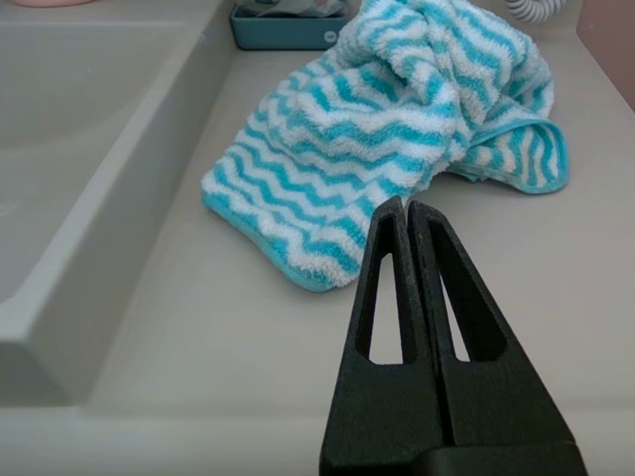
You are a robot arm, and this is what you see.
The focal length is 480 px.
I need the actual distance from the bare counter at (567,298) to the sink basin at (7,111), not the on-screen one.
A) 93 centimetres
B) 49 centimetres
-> B) 49 centimetres
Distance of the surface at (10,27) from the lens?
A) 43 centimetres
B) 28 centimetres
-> A) 43 centimetres
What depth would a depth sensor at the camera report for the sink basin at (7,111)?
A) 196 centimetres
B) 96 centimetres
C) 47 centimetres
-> C) 47 centimetres
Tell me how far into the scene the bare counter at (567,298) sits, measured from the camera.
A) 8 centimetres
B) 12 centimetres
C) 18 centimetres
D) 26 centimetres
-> D) 26 centimetres
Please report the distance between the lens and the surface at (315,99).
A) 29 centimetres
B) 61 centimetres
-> A) 29 centimetres
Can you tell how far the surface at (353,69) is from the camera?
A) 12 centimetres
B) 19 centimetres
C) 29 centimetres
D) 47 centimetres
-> C) 29 centimetres
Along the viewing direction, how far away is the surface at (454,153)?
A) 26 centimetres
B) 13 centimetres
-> A) 26 centimetres
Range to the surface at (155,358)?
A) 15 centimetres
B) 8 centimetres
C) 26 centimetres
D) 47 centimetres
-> C) 26 centimetres
